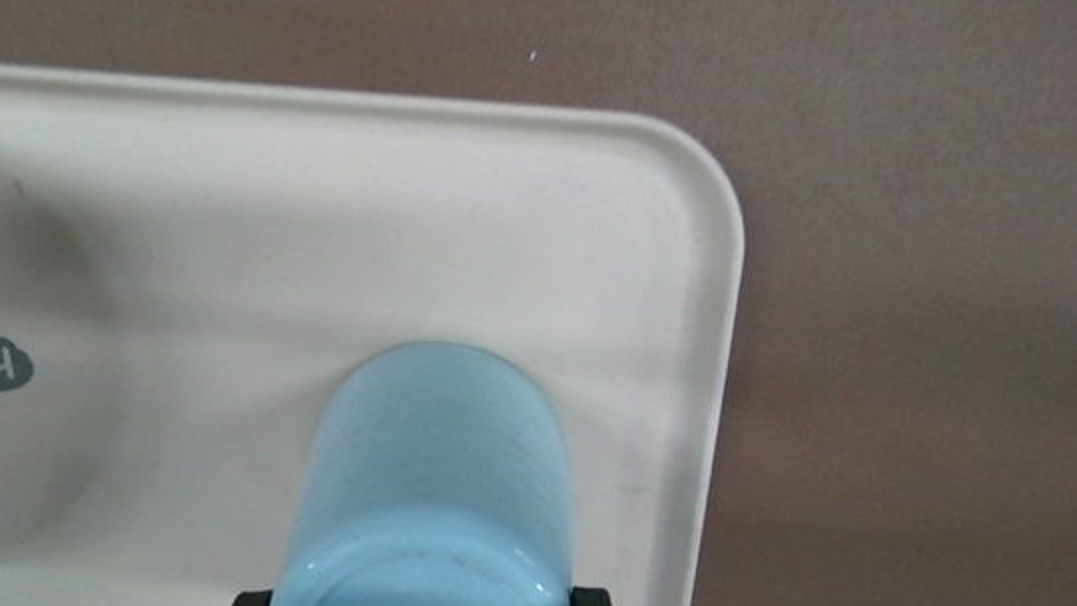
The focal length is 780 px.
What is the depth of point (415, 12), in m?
0.193
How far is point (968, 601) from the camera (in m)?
0.232
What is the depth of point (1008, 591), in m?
0.232
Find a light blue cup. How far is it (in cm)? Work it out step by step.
Position in the image: (419, 603)
Edges: (286, 560), (569, 560)
Size in the image = 569 - 286 = 283 px
True size ≈ 5.2 cm
Depth = focal length * true size / size in the image = 780 * 5.2 / 283 = 14.3 cm
